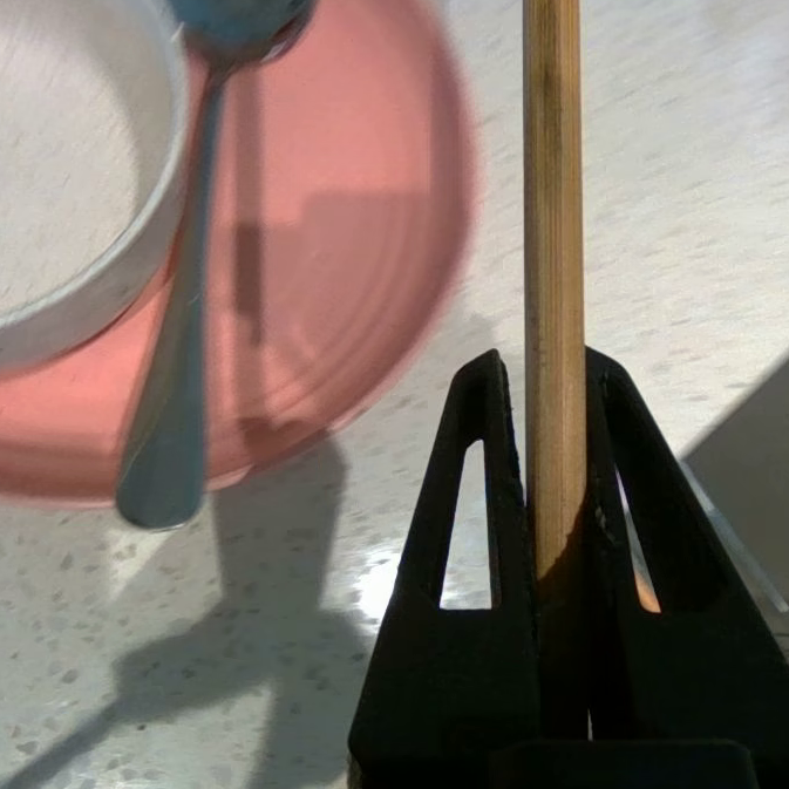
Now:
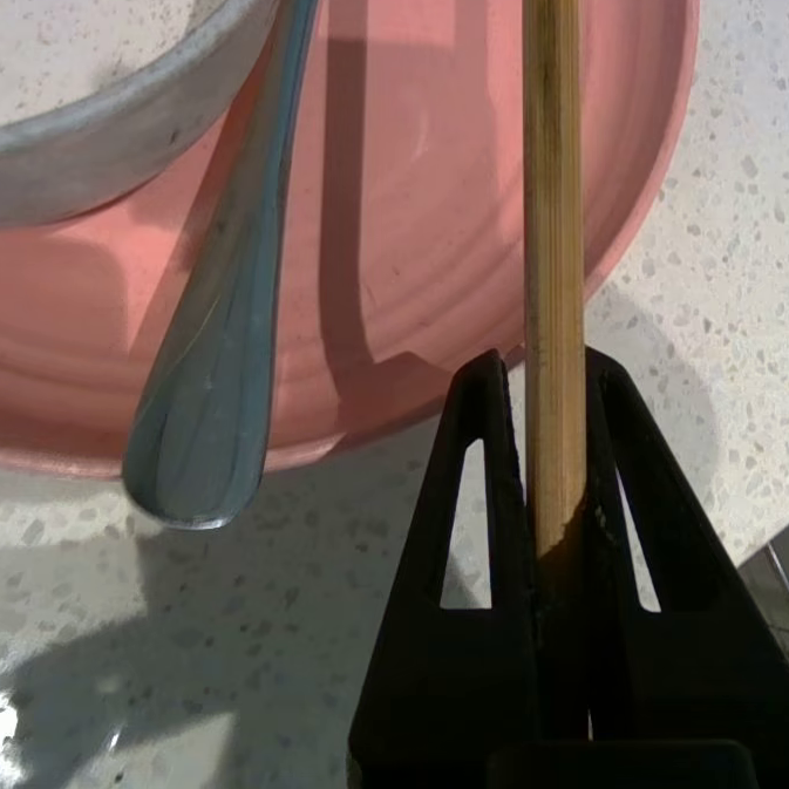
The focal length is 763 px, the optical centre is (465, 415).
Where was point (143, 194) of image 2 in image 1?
[113, 330]
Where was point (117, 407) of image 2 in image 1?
[112, 467]
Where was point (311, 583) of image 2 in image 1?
[263, 578]
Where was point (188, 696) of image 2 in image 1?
[184, 666]
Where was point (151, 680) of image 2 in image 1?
[157, 657]
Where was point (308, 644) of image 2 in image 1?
[266, 622]
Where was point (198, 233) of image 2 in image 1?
[151, 349]
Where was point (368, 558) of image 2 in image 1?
[303, 556]
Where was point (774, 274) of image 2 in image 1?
[594, 311]
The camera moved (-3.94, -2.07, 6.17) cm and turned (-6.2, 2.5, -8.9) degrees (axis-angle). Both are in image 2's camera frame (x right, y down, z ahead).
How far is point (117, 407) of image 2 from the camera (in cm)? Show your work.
In image 1: (112, 467)
Lens distortion: small
Corrected for the turn = (112, 467) rotated by (6.2, -2.5, 8.9) degrees = (72, 326)
Disparity in y = 326 − 407 = -81 px
Pixels from centre = 326 − 415 = -89 px
Depth = (focal length × move down − pixels from centre × move ahead) / disparity = (763 × (-2.07) − (-89) × 6.17) / (-81) = (-1579.41 − (-549.13)) / (-81) = -1030.28 / (-81) = 12.7 cm
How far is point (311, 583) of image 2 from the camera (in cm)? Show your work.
In image 1: (263, 578)
Lens distortion: small
Corrected for the turn = (263, 578) rotated by (6.2, -2.5, 8.9) degrees = (214, 460)
Disparity in y = 460 − 583 = -123 px
Pixels from centre = 460 − 415 = 45 px
Depth = (focal length × move down − pixels from centre × move ahead) / disparity = (763 × (-2.07) − 45 × 6.17) / (-123) = (-1579.41 − 277.65) / (-123) = -1857.06 / (-123) = 15.1 cm
